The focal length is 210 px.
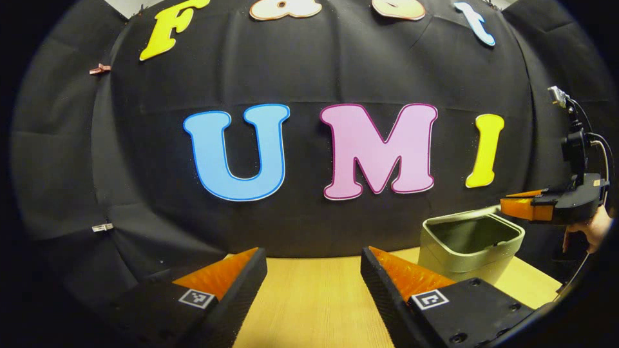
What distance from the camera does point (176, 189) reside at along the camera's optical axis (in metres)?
0.574

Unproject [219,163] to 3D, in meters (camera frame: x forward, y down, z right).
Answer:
(0.539, -0.031, -0.253)

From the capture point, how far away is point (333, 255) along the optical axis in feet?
2.266

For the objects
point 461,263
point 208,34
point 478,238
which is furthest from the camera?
point 208,34

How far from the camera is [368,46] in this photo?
1.530 ft

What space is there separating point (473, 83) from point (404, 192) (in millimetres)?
485

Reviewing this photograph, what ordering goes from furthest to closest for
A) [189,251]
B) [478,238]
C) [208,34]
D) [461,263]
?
[189,251], [208,34], [478,238], [461,263]

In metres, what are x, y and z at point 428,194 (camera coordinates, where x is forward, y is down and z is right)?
(0.580, 0.082, 0.379)

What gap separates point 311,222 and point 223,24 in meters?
0.782

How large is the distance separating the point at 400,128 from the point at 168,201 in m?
0.788

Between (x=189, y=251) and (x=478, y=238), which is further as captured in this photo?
(x=189, y=251)

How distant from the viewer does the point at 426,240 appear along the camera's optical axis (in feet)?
1.224

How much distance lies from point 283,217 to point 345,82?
1.563ft

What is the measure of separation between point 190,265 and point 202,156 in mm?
545

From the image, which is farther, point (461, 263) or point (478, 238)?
point (478, 238)

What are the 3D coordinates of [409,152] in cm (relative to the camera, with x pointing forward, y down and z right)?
(54.1, -6.7, 28.9)

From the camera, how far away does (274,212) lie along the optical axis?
2.002ft

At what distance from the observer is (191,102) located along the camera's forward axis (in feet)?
1.649

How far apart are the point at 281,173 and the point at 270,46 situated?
416 millimetres

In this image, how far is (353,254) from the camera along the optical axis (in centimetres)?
68.8

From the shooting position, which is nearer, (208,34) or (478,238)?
(478,238)

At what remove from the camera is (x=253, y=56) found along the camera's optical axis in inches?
18.99

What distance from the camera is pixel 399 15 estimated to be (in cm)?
43.3
